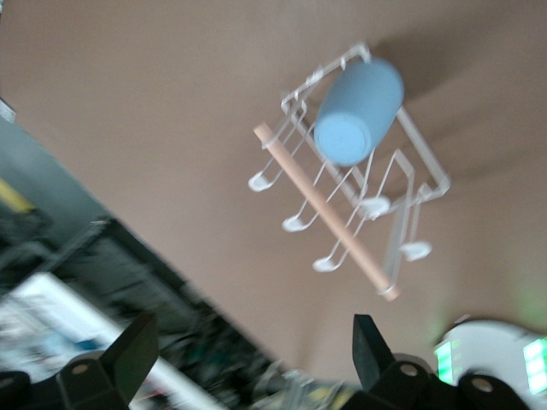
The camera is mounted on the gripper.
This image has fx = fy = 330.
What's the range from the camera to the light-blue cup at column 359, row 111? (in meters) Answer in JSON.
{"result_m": 0.281}
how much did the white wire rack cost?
I can't tell its price from a photo.
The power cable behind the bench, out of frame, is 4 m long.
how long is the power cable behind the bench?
It's 4 m long, per the note.
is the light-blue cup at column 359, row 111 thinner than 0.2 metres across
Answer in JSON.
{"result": true}
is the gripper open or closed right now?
Open
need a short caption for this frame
A blue cup rests on a white wire rack with a wooden bar, seen from above a gripper.
